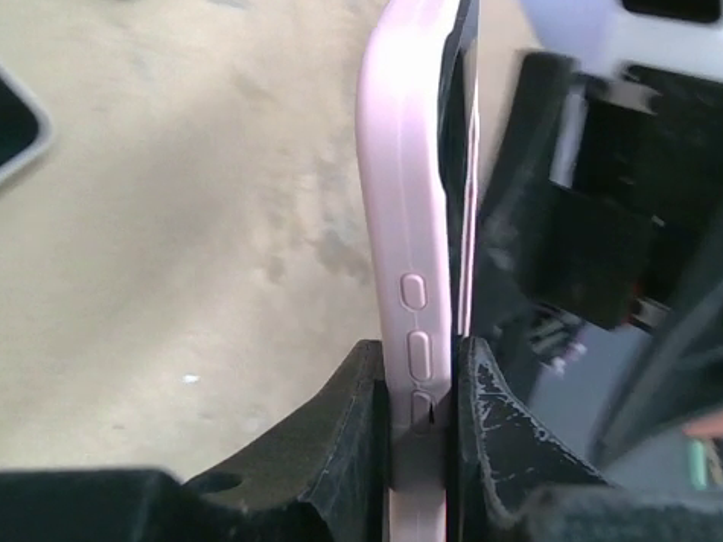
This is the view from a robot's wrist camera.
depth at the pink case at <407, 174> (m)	0.09
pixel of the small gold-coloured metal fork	small gold-coloured metal fork not visible
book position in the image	book not visible
